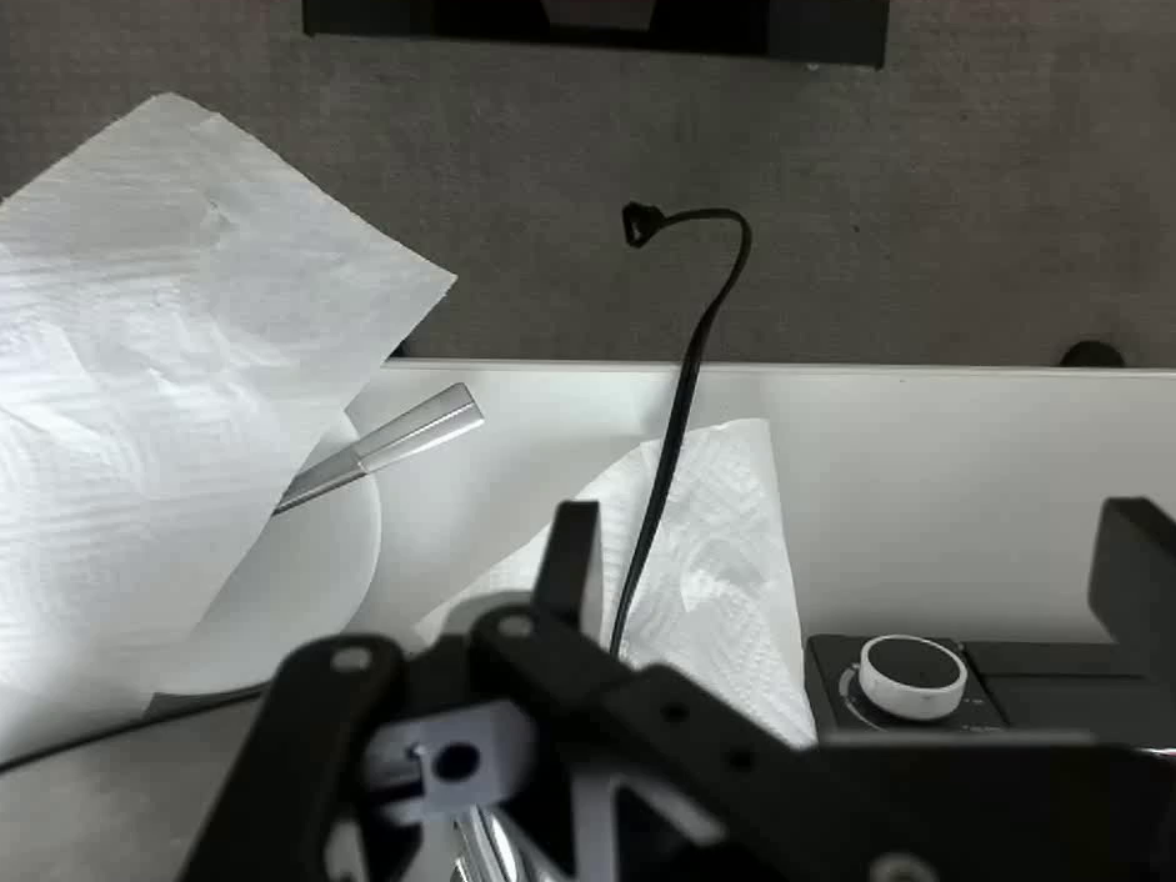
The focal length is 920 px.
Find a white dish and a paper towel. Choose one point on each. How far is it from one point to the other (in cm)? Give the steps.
White dish: pixel (289, 599), depth: about 41.0 cm
Paper towel: pixel (173, 305), depth: about 33.1 cm
Gap in the image plane: about 12.0 cm
Depth gap = 41.0 - 33.1 = 7.9 cm
Distance = sqrt(gap in the image plane^2 + depth gap^2) = sqrt(12.0^2 + 7.9^2) = 14.4 cm
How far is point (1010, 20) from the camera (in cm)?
113.2
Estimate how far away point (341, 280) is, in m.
0.348
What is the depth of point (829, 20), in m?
0.947
